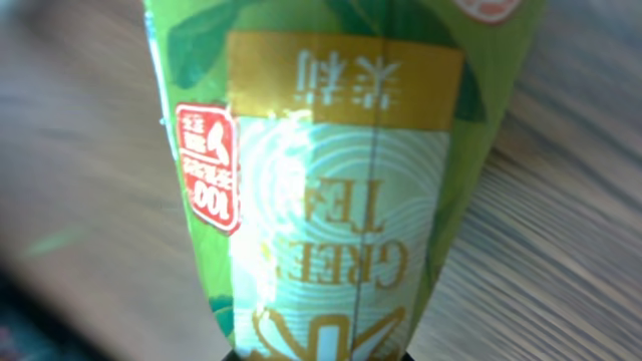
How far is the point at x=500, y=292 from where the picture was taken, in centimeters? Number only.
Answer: 12.3
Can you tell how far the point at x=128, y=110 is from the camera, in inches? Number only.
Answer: 6.7
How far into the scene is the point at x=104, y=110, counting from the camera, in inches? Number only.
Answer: 7.1
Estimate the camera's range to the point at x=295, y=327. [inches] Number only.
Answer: 2.2
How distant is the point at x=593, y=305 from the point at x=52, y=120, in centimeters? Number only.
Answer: 29.2
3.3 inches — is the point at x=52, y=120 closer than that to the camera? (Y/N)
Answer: N
